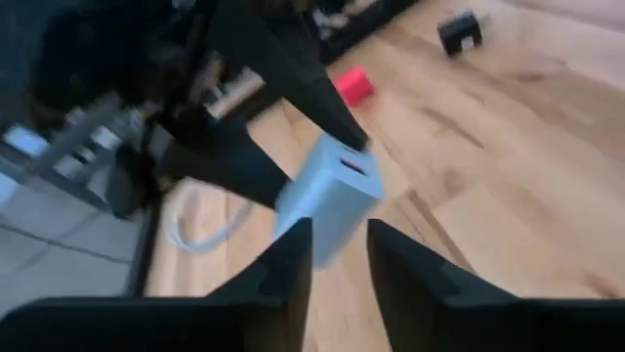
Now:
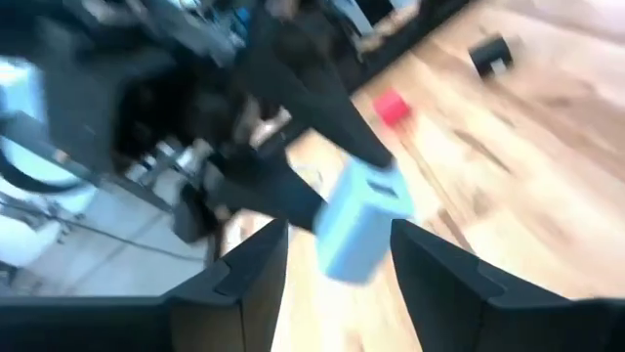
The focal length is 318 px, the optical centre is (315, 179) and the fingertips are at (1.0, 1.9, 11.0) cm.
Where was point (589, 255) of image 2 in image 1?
[576, 233]
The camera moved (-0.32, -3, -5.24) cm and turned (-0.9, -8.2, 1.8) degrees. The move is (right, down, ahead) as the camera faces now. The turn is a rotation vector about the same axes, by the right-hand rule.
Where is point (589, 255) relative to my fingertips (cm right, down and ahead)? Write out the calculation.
Match in image 1: (576, 233)
Lens distortion: small
With the camera's turn undone = (576, 233) rotated by (0.9, 8.2, -1.8) degrees = (664, 225)
Parallax in x = 664 − 589 = 75 px
Pixels from centre = 664 − 315 = 349 px
Depth = (focal length × move right − pixels from centre × move ahead) ÷ parallax = (318 × (-0.32) − 349 × (-5.24)) ÷ 75 = (-101.76 − (-1828.76)) ÷ 75 = 1727 ÷ 75 = 23.0 cm
Right of the camera ≈ 20.1 cm
Down from the camera ≈ 5.6 cm
From the fingertips = (right, down, depth) − fingertips = (20.1, 5.6, 23.0) − (1.0, 1.9, 11.0) = (19.1, 3.7, 12.0) cm
Would closing now pinch that exact spot? no
